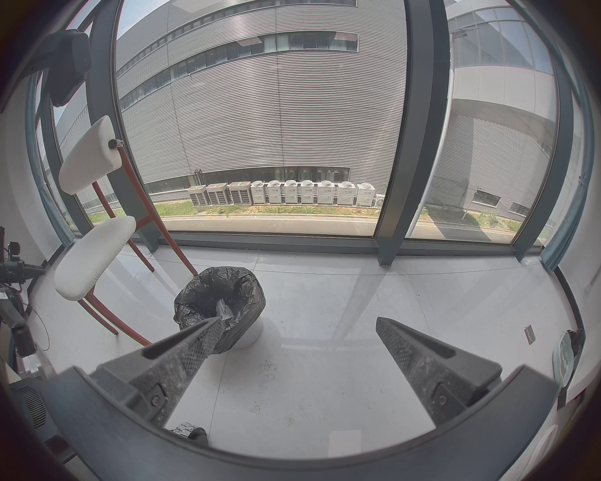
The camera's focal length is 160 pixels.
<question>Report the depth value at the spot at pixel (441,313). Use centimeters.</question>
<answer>55.0 cm</answer>
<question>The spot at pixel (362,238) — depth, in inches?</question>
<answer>34.1 in</answer>
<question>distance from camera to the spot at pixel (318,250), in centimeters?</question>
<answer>85.7 cm</answer>
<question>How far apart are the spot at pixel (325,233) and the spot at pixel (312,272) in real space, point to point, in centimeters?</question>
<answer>24.1 cm</answer>
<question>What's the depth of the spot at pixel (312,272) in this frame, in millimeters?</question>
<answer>771 mm</answer>
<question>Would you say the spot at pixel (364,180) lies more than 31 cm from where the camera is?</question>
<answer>yes</answer>
